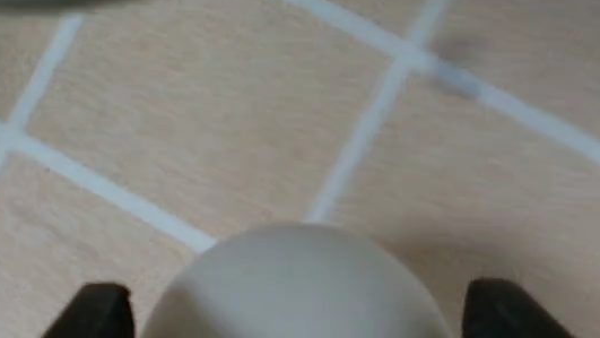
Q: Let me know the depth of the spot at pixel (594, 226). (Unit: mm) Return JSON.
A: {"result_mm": 150}
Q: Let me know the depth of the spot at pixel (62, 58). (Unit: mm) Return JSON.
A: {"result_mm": 156}
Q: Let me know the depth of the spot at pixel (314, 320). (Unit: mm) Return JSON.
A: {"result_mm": 107}
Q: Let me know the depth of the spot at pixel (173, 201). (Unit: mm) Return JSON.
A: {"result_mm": 155}
